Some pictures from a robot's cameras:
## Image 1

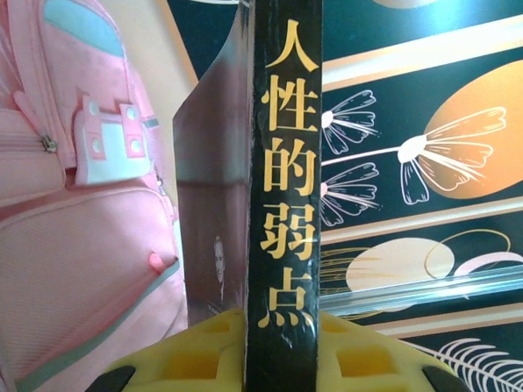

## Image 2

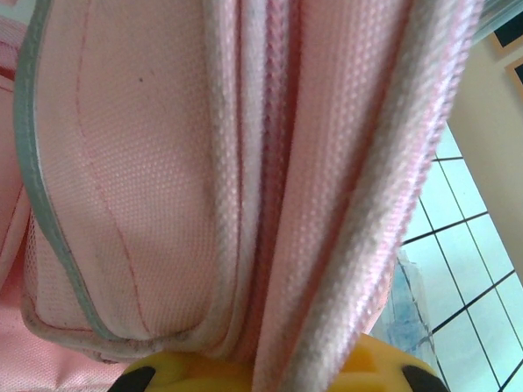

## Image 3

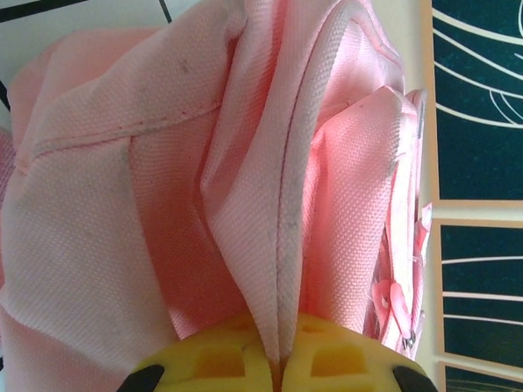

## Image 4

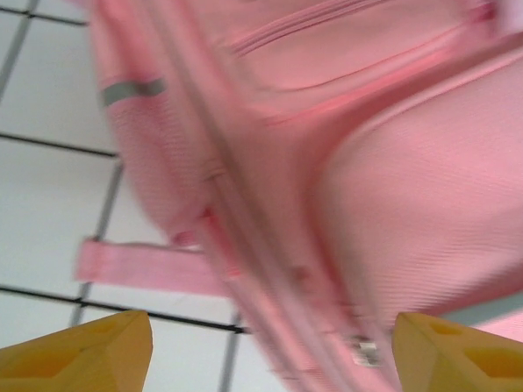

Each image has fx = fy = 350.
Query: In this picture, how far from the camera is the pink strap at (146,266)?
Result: 22.6 cm
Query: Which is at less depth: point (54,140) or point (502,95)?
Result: point (502,95)
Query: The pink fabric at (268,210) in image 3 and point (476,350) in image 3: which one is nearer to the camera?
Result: the pink fabric at (268,210) in image 3
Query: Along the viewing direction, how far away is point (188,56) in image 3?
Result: 7.9 cm
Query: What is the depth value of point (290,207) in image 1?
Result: 6.3 cm
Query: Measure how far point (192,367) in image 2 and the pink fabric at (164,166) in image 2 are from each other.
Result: 3.8 cm
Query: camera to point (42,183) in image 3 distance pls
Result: 7.4 cm
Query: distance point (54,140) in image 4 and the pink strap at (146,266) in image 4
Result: 11.3 cm
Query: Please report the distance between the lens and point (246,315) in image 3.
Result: 8.6 cm
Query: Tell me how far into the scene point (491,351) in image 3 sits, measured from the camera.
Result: 57.6 cm
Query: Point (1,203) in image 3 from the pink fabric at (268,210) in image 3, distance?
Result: 10.7 cm
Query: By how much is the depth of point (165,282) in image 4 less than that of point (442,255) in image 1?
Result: 55.4 cm
